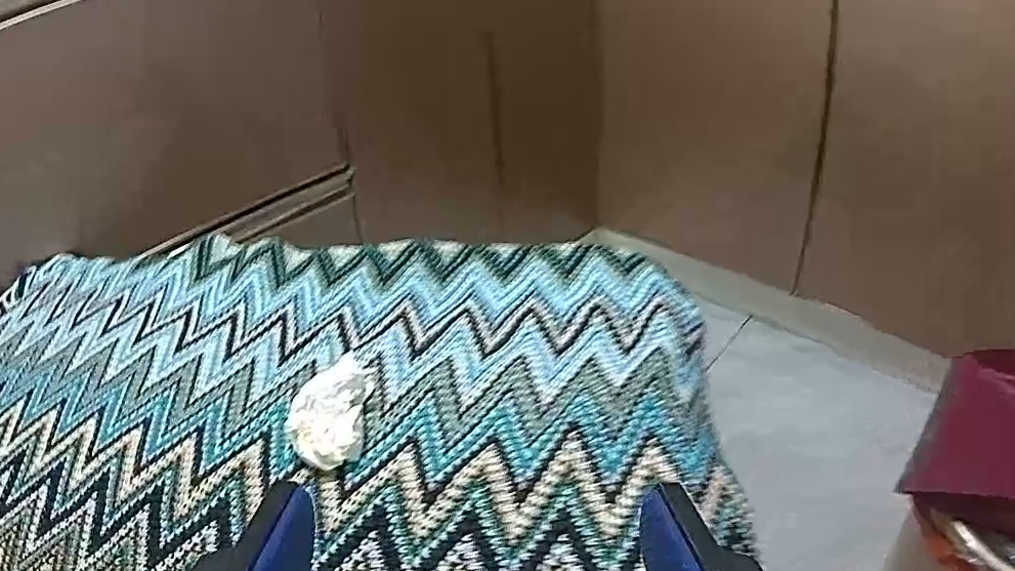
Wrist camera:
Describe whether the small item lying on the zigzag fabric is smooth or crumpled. Crumpled
Identify the one closer to the camera: the crumpled white paper ball at (330, 409) or the item at (1000, 430). Reply in plain English. Of the crumpled white paper ball at (330, 409) and the item at (1000, 430), the lower depth value goes to the crumpled white paper ball.
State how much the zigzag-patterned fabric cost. The photo doesn't show what the zigzag-patterned fabric cost, so I can't tell.
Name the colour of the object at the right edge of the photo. The object at the right edge is mostly maroon.
